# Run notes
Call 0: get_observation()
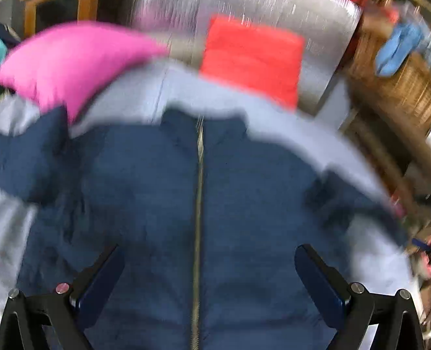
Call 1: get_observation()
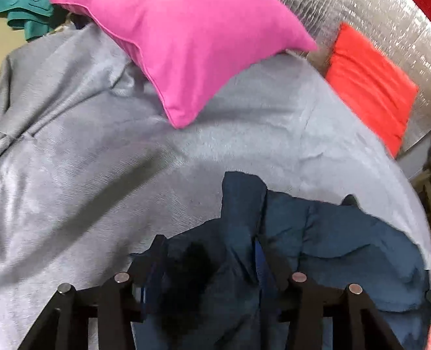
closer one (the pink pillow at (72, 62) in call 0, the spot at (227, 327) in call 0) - The spot at (227, 327) in call 0
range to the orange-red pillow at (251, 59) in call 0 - 660 mm
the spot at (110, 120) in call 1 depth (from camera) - 219 mm
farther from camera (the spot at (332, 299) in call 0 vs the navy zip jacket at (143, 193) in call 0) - The navy zip jacket at (143, 193) in call 0
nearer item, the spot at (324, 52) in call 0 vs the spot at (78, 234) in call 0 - The spot at (78, 234) in call 0
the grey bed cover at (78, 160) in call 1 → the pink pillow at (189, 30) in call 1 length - 176 mm
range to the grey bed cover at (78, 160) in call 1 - 175 mm
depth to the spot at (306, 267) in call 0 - 90 mm
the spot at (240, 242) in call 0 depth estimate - 251 mm
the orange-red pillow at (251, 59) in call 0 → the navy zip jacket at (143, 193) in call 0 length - 650 mm
